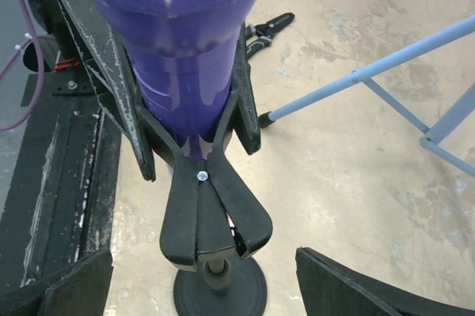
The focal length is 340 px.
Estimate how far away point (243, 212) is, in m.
0.121
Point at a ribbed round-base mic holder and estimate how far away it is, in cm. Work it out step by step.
Pixel: (210, 306)
Edge pixels: (177, 312), (267, 289)
Apparent size = √((267 - 177)² + (312 - 289)²) = 93 px
Actual size ≈ 10.6 cm
Distance from the camera = focal length · actual size / apparent size = 340 · 10.6 / 93 = 38.8 cm
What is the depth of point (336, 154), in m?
0.480
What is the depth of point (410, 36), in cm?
56.9
